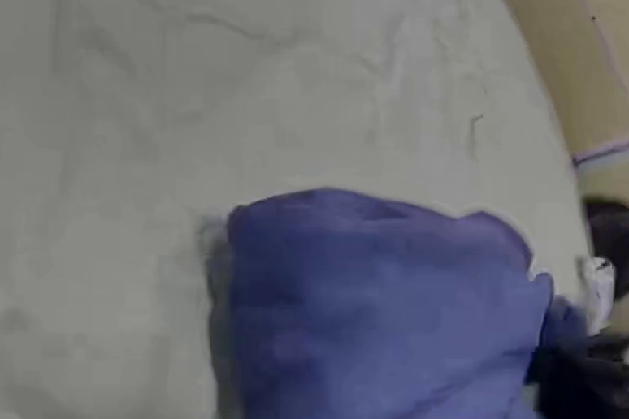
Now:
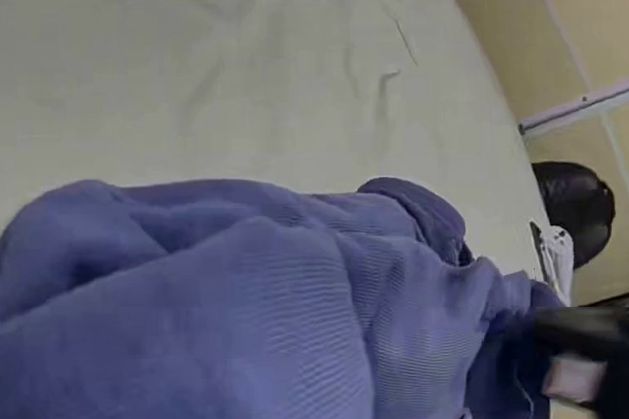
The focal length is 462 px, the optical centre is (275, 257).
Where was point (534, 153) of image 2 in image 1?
[584, 187]
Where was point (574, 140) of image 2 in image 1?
[621, 177]
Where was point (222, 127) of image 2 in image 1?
[396, 165]
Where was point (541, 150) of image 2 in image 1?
[591, 185]
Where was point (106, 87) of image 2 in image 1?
[340, 132]
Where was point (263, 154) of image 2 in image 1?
[417, 187]
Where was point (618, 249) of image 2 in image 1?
out of view
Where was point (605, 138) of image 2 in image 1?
out of view
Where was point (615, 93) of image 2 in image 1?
out of view
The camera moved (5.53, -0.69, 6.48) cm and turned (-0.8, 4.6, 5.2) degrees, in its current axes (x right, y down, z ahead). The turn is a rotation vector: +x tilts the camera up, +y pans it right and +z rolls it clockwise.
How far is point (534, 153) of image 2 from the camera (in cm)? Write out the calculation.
Match in image 1: (584, 187)
Lens distortion: too large to triangulate
Estimated depth: about 127.6 cm
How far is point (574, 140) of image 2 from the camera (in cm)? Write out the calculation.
Match in image 1: (621, 177)
Lens distortion: too large to triangulate
Estimated depth: about 120.0 cm
